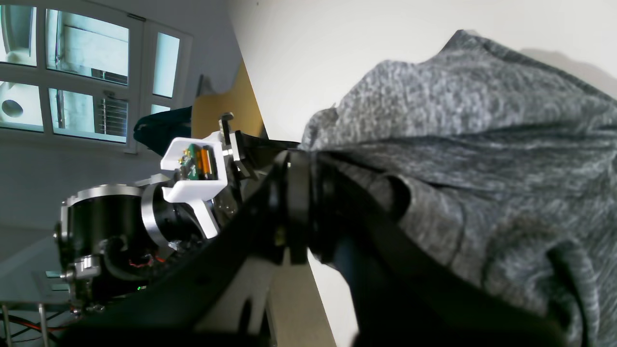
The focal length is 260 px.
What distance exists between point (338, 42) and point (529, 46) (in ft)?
0.742

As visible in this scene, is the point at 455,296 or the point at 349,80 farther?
the point at 349,80

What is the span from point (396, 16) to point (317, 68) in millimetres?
137

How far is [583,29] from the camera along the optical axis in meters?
0.145

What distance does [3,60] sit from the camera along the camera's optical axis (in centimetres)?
172.1

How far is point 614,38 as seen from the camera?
0.134 meters

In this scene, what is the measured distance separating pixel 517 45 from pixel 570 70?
38mm

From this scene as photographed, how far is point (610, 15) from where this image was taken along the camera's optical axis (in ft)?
0.445

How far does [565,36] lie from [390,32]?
0.499ft

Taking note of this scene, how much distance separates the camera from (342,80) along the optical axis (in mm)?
326

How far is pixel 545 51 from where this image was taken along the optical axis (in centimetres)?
15.8

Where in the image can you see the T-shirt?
(458, 145)

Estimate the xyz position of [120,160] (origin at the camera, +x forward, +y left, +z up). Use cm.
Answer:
(230.4, 164.9, 12.1)

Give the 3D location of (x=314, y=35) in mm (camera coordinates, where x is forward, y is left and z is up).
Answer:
(400, -8, 210)

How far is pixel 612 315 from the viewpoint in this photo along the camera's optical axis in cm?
11.9

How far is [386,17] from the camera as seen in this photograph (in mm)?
278
